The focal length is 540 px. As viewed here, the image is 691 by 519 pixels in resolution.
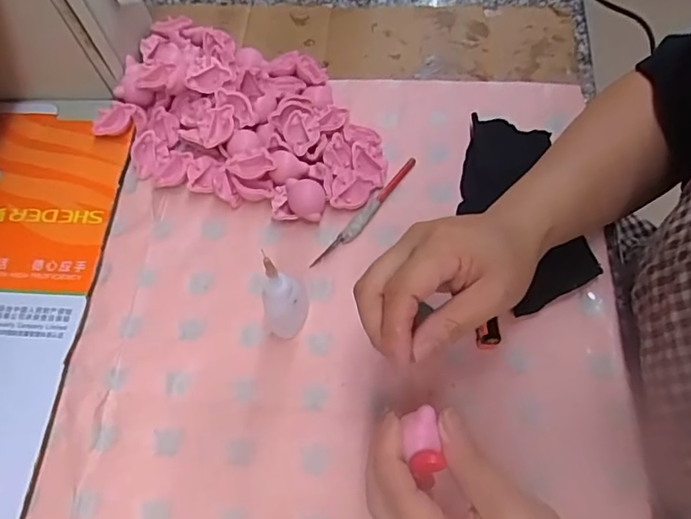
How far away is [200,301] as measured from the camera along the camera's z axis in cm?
39.2

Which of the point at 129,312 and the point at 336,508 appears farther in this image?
the point at 129,312

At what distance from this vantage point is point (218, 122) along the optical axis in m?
0.423

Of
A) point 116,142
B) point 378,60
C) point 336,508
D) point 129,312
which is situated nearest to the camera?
point 336,508

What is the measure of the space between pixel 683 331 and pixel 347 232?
0.725 ft

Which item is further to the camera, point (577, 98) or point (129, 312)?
point (577, 98)

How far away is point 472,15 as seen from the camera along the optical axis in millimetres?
503

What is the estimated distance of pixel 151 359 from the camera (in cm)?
37.4

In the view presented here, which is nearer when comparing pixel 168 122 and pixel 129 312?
pixel 129 312

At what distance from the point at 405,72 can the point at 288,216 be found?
7.01 inches

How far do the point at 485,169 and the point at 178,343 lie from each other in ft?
0.882

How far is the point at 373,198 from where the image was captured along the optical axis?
0.416 meters

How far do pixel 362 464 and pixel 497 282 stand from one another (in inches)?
5.52

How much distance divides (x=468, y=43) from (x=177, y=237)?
0.308 m

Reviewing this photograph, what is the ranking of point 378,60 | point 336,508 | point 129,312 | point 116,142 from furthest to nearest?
1. point 378,60
2. point 116,142
3. point 129,312
4. point 336,508

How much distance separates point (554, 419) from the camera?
1.140 ft

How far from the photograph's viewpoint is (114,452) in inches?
13.65

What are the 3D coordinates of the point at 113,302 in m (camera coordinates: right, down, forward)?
(-0.170, 0.031, 0.394)

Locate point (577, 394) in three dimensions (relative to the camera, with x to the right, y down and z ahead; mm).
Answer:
(151, 88, 350)

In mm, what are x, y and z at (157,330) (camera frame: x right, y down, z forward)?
(-134, 51, 384)

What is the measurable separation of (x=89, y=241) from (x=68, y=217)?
0.029m

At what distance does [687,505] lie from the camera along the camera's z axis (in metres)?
0.294

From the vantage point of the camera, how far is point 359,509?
319mm
